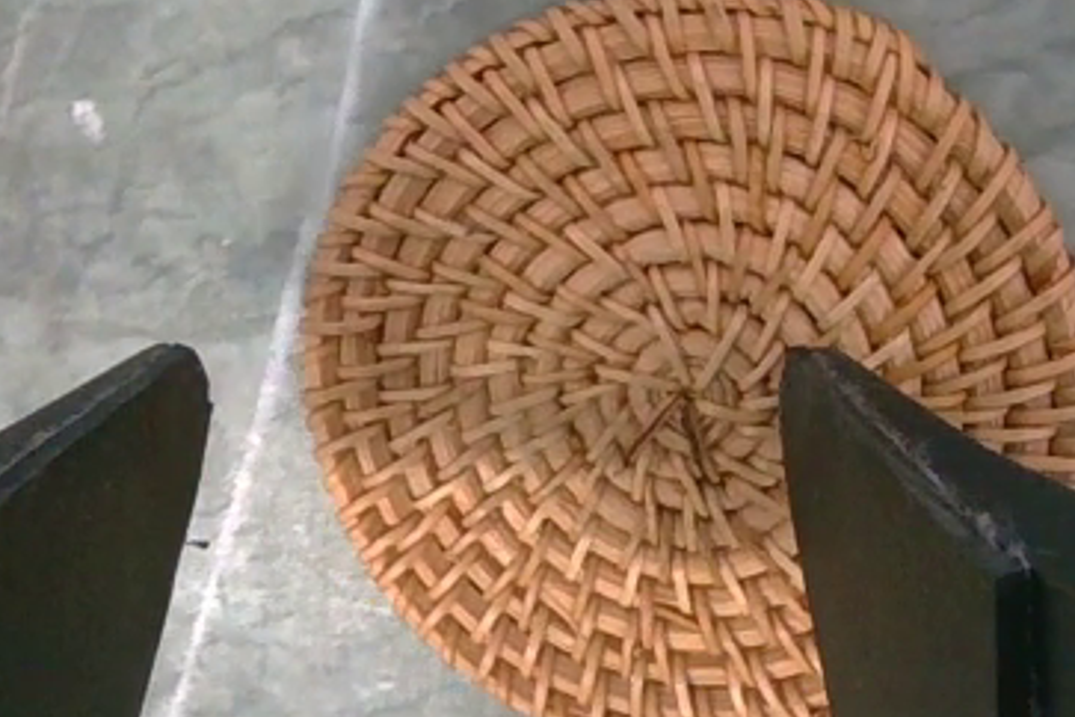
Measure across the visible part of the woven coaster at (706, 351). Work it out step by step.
True size ≈ 9.6 cm
Opposite edges: (413, 625), (952, 92)
Size in pixels = √((952 - 413)² + (625 - 92)²) = 758 px
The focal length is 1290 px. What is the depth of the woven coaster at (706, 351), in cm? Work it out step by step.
Depth = focal length · true size / size in pixels = 1290 · 9.6 / 758 = 16.3 cm
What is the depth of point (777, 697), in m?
0.16
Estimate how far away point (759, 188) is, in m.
0.15
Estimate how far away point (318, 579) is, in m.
0.18
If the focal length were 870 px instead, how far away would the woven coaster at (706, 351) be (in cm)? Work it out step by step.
Depth = focal length · true size / size in pixels = 870 · 9.6 / 758 = 11.0 cm
